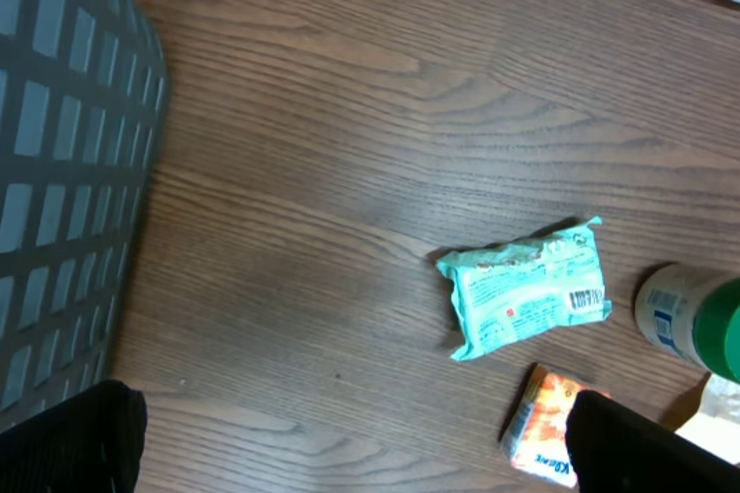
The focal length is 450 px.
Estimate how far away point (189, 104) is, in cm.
31.8
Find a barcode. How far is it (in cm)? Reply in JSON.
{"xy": [661, 298], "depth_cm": 30.7}
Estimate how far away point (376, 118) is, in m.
0.322
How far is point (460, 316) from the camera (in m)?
0.306
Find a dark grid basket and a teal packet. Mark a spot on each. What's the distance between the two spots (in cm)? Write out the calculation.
Dark grid basket: at (42, 83), depth ≈ 15.9 cm
Teal packet: at (529, 283), depth ≈ 31.1 cm
Gap across the image ≈ 24.7 cm
Depth gap = 31.1 − 15.9 = 15.2 cm
Total distance = √(gap across the image² + depth gap²) = √(24.7² + 15.2²) = 29.0 cm
